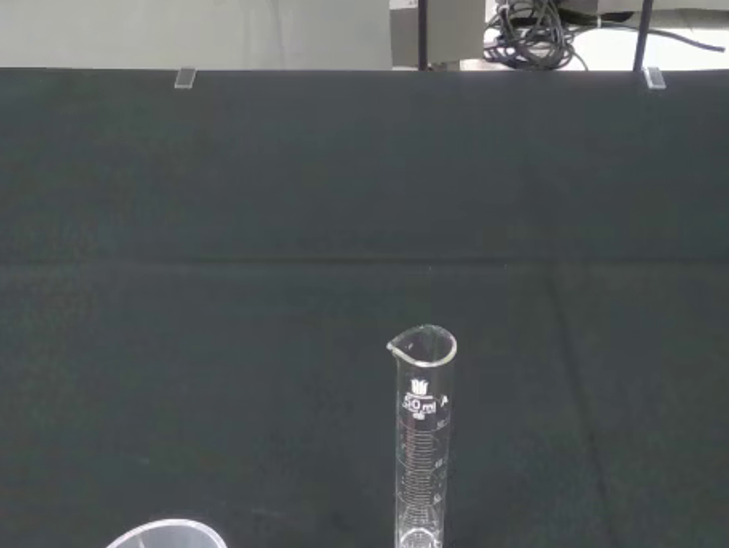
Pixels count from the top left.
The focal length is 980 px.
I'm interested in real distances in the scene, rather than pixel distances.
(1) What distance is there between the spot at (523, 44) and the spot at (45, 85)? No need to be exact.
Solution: approx. 171 centimeters
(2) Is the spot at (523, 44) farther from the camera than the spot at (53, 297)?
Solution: yes
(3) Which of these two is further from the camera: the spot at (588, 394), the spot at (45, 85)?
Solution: the spot at (45, 85)
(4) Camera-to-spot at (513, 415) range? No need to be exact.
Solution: approx. 67 centimeters
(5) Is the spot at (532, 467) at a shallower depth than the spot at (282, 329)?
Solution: yes
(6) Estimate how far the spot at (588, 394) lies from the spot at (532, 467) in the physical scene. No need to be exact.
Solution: approx. 8 centimeters
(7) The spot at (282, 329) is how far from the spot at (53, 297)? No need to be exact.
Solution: approx. 18 centimeters
